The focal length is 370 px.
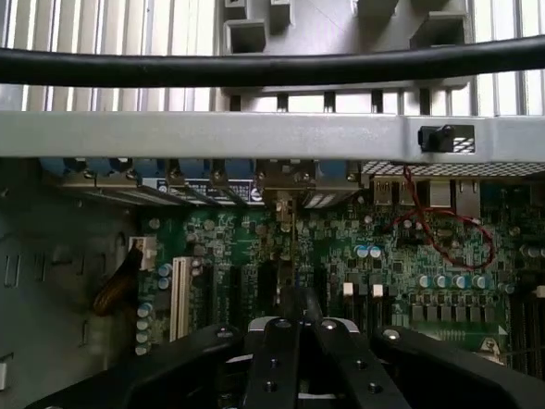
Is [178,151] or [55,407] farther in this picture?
[178,151]

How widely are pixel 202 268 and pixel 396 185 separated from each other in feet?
0.505

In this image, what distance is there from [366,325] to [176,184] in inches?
6.93

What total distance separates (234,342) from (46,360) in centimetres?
13.2

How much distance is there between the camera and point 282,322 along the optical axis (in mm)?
120

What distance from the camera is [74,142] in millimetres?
126

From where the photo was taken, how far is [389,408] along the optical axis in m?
0.071

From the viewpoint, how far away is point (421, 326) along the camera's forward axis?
0.265 metres

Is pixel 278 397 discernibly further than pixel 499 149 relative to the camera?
No

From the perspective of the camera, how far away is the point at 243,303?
270mm

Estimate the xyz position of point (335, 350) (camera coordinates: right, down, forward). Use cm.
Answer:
(1.7, 3.9, 9.7)

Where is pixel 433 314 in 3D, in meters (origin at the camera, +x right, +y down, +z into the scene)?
(0.117, 0.080, 0.264)

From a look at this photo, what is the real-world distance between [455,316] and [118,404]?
25.5 centimetres

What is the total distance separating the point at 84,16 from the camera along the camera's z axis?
31.2 cm

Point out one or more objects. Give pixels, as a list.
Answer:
- black cable [270, 66]

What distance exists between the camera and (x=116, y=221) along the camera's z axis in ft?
0.833

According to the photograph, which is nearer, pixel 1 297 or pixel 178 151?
pixel 178 151

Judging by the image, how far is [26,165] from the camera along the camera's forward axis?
0.519 feet
